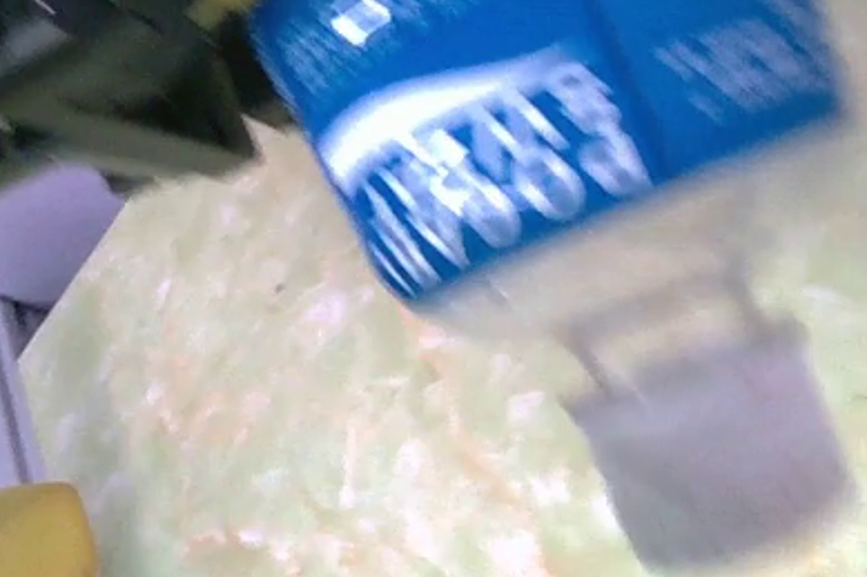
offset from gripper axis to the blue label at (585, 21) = right: 0.6 centimetres and up: 4.9 centimetres
